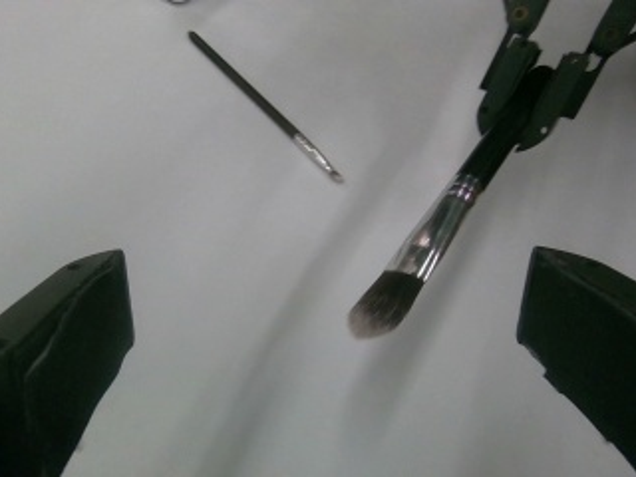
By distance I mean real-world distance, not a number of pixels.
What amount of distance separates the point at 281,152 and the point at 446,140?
9.7cm

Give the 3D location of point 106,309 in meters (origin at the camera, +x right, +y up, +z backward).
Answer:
(-0.040, -0.013, -0.078)

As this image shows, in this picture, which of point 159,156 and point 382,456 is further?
point 159,156

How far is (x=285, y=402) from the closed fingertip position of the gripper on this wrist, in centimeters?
8.3

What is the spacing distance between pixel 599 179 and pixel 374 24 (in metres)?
0.174

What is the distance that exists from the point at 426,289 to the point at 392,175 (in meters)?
0.067

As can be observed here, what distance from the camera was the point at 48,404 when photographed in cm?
6.0

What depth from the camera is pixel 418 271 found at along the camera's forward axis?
0.138m

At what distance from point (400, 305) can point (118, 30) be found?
0.263 m

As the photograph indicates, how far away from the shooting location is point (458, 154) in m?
0.253

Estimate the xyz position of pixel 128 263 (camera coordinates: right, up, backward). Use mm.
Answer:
(-88, -12, -193)

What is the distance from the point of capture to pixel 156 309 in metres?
0.184

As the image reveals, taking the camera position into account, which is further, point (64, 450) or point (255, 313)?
point (255, 313)

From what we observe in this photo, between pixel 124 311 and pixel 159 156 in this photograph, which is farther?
pixel 159 156

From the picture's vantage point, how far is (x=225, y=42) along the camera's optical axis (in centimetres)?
28.0

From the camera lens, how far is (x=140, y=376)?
0.169 meters

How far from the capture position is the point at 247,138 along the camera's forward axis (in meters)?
0.240

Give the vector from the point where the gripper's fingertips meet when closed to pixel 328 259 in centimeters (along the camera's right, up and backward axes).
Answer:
(0.5, -0.2, -9.3)

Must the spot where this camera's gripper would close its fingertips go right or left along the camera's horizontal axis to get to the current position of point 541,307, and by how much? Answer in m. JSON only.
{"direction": "right", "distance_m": 0.044}

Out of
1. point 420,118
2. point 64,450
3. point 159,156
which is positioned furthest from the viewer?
point 420,118

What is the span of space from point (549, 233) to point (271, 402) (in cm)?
16.5

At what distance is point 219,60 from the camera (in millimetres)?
266

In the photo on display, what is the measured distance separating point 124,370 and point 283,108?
167 mm

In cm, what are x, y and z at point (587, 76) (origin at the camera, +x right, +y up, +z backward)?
(10.2, 6.2, -17.2)

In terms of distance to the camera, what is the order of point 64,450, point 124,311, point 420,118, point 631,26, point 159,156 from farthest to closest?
point 420,118 > point 159,156 > point 631,26 > point 124,311 > point 64,450

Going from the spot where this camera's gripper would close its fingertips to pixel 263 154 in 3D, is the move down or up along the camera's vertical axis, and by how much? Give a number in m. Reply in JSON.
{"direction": "up", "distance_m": 0.054}

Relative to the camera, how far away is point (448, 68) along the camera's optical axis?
291 mm
